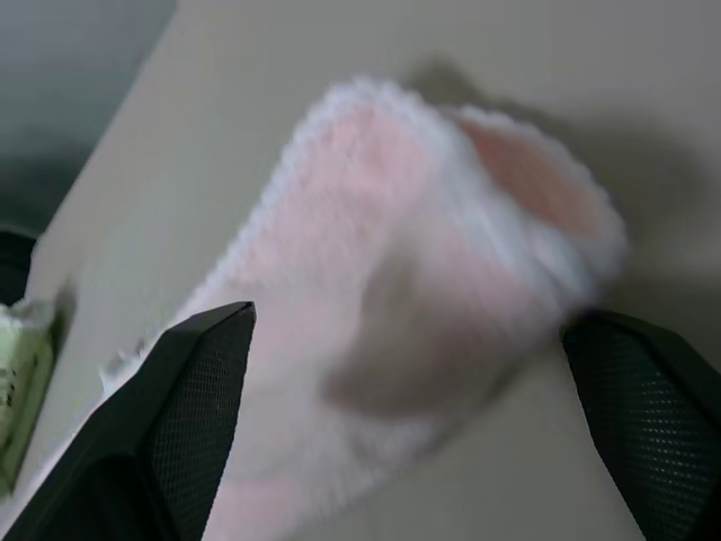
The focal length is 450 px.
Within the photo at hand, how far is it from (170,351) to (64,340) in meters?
0.426

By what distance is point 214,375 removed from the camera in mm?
77

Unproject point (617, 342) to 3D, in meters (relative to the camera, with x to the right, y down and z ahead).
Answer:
(0.045, 0.013, 0.077)

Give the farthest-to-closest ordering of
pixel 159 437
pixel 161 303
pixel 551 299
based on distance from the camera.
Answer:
pixel 161 303 → pixel 551 299 → pixel 159 437

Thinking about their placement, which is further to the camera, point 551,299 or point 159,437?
point 551,299

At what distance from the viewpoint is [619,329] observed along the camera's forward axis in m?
0.077

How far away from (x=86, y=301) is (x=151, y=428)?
40.2cm

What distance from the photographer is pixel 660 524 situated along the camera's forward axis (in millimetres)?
67

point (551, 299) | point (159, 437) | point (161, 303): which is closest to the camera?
point (159, 437)

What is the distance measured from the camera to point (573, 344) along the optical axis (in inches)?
3.19

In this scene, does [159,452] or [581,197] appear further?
[581,197]

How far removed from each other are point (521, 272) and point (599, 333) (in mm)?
19

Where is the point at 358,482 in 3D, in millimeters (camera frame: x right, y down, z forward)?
(1, 56, 116)

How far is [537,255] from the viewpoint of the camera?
0.076 m

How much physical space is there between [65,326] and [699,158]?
48.8 cm

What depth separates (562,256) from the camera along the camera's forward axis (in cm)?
7.7

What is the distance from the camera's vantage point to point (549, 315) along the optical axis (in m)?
0.079

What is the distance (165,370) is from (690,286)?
9.4 cm

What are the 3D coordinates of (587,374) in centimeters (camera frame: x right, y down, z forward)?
(4.3, 2.0, 8.3)

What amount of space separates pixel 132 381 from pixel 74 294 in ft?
1.425

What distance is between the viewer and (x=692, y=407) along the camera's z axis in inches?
2.38

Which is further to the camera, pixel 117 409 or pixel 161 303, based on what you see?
pixel 161 303

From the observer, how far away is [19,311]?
41.3 centimetres
